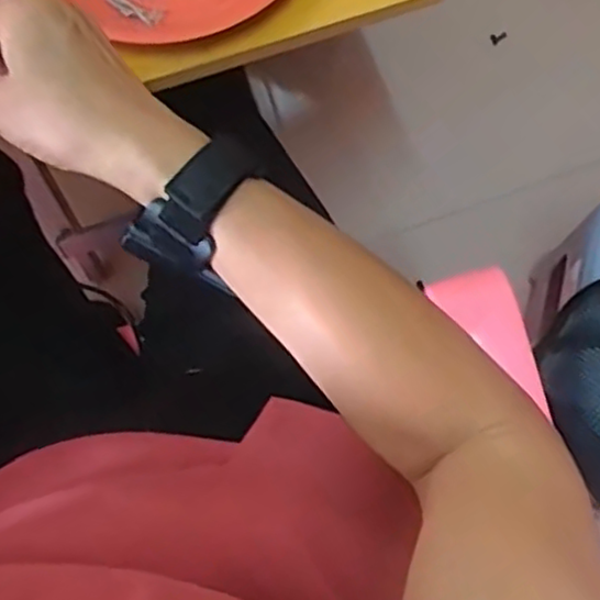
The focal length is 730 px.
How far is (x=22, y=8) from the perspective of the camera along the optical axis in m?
0.322

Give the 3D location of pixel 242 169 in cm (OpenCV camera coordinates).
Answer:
(-2.4, -5.7, 31.6)

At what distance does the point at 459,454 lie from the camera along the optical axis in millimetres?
296

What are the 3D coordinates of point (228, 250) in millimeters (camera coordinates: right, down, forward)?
(-30, -23, 327)

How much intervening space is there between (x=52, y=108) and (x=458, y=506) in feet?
0.757

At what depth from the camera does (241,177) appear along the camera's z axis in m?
0.318

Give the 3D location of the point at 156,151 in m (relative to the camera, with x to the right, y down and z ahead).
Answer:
(-0.060, -0.064, 0.313)

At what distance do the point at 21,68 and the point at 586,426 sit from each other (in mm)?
482

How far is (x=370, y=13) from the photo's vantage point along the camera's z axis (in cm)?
48.2

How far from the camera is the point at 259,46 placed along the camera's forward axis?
19.00 inches

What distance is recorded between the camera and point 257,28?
1.559 feet

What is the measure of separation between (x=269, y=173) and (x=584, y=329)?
36.1cm

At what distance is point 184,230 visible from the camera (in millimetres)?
323

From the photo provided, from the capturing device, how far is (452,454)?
11.76 inches

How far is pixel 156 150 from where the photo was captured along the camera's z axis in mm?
313
